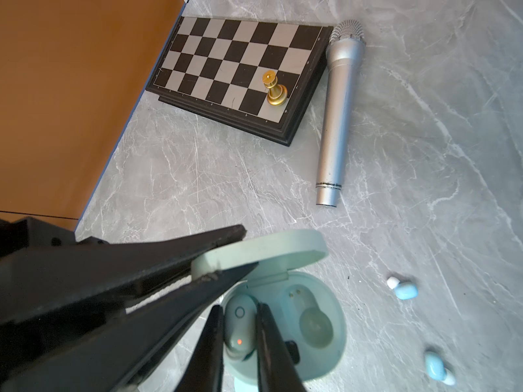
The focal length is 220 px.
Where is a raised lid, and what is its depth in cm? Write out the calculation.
Position in the image: (260, 251)
Opposite edges: (191, 271), (325, 243)
Apparent size = √((325 - 191)² + (271 - 243)²) = 137 px
Physical size ≈ 5.3 cm
Depth = focal length × physical size / apparent size = 220 × 5.3 / 137 = 8.5 cm
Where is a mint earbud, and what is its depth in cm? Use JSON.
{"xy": [240, 331], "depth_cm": 9.3}
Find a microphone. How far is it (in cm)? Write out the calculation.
Position in the image: (338, 112)
Opposite edges: (330, 205), (348, 20)
Apparent size = √((348 - 330)² + (205 - 20)²) = 186 px
Physical size ≈ 22.8 cm
Depth = focal length × physical size / apparent size = 220 × 22.8 / 186 = 27.0 cm
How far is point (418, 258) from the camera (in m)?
0.243
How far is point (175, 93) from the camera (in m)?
0.407
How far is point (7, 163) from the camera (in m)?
0.417
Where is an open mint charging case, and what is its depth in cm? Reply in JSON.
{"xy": [325, 359], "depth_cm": 9.0}
